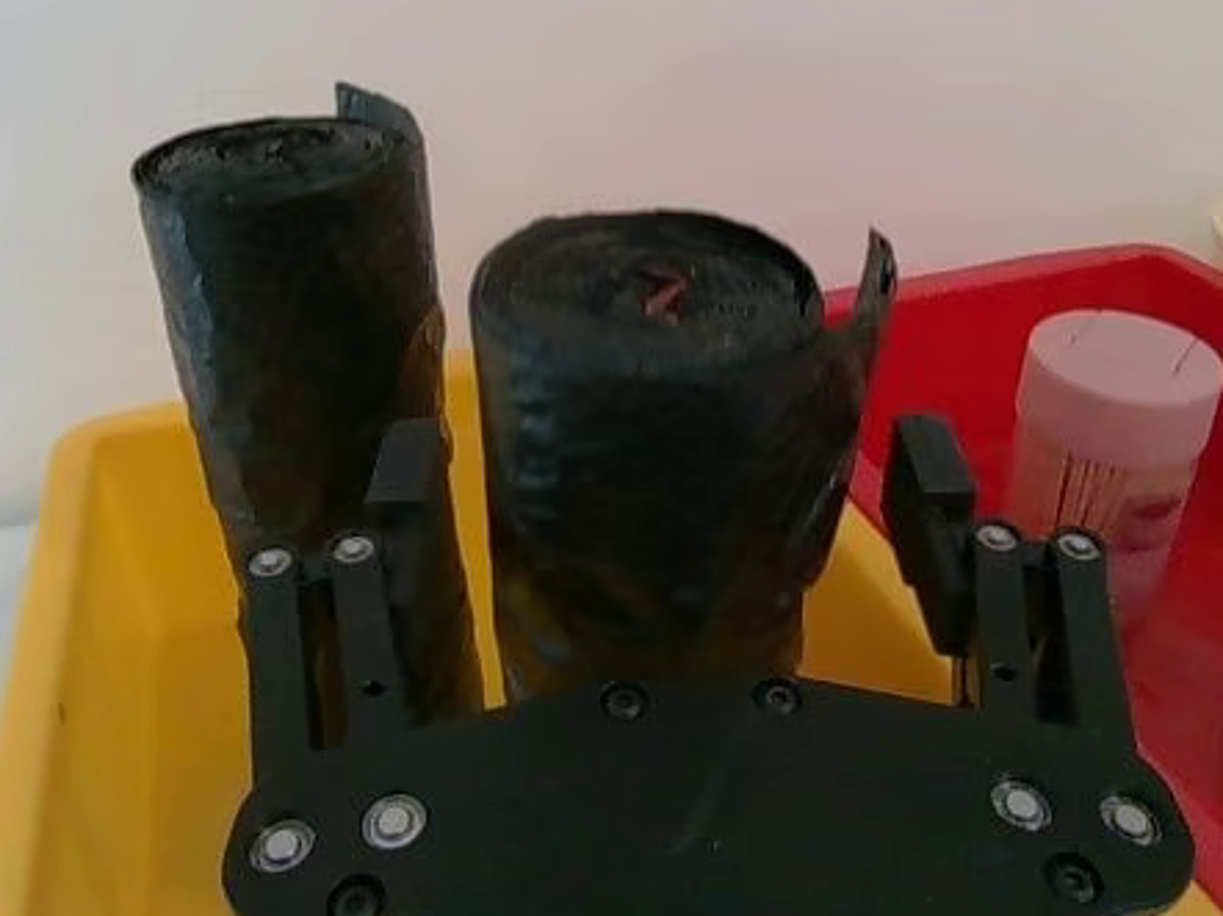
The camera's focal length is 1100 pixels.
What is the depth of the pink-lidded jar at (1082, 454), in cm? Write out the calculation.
Real size ≈ 4.5 cm
Edge pixels: (1016, 432), (1189, 490)
Size in the image = √((1189 − 1016)² + (490 − 432)²) = 182 px
Distance from the camera = focal length × real size ÷ size in the image = 1100 × 4.5 ÷ 182 = 27.2 cm
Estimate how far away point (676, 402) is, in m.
0.118
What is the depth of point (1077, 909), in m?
0.098
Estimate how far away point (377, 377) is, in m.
0.184
